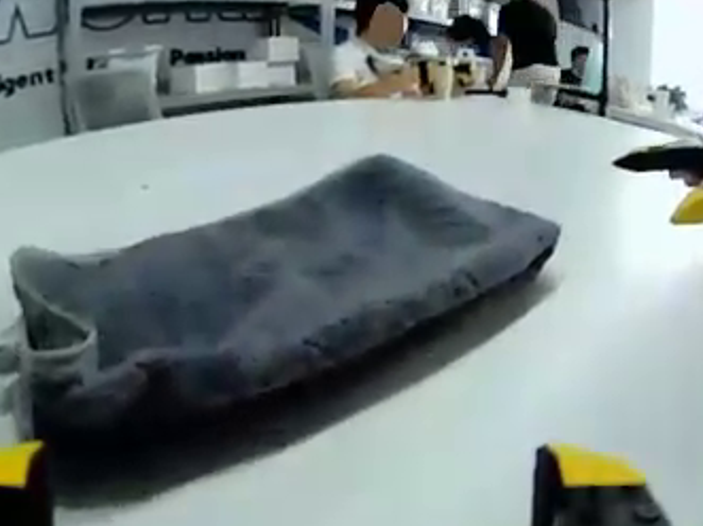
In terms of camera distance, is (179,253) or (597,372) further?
(179,253)

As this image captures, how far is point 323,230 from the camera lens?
31.3 cm

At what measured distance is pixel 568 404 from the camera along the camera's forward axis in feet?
0.68

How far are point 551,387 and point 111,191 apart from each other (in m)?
0.51

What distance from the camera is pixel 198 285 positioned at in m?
0.24

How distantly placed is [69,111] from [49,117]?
0.13 m

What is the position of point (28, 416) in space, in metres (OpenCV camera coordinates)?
(-0.125, 0.063, 0.134)

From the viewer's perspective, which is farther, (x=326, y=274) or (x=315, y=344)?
(x=326, y=274)

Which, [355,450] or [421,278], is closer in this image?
[355,450]

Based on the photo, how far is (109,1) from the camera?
61.46 inches

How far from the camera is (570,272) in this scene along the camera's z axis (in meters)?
0.34

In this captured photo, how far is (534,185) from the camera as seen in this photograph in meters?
0.56

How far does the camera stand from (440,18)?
3.27 metres

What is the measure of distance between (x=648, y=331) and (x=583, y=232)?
0.18 m

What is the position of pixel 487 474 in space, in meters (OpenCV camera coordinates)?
(0.060, 0.090, 0.170)

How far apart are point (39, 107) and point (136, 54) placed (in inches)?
27.77

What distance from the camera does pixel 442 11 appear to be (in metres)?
3.27

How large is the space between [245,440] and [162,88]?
9.111 feet

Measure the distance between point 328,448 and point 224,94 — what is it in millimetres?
2343

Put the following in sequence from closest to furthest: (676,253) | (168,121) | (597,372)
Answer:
(597,372) < (676,253) < (168,121)

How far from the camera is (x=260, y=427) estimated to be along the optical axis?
19.0 cm

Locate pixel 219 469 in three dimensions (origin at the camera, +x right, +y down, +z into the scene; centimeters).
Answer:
(-5.3, 8.7, 16.5)

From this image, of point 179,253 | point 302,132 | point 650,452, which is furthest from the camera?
point 302,132
